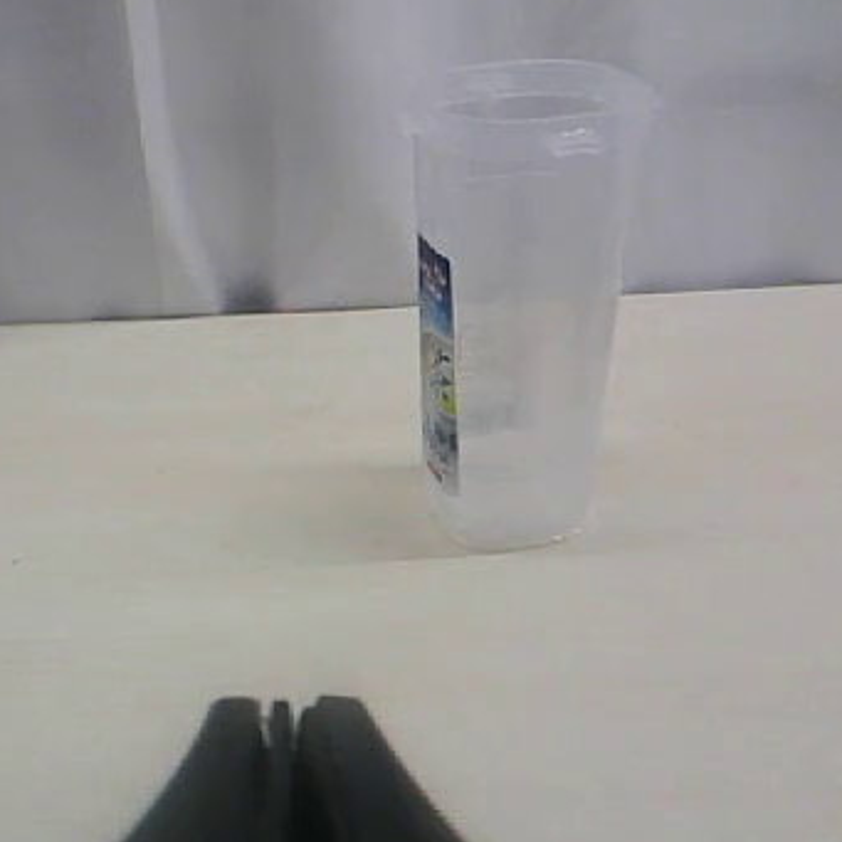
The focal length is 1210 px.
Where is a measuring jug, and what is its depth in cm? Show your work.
Pixel: (519, 302)
Edge pixels: (466, 544), (541, 60)
Size in the image = √((541 - 466)² + (544 - 60)²) = 490 px
True size ≈ 18.1 cm
Distance from the camera = focal length · true size / size in the image = 1210 · 18.1 / 490 = 44.7 cm
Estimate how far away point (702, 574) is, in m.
0.46
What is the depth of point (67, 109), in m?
0.61
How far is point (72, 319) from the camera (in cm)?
68.2
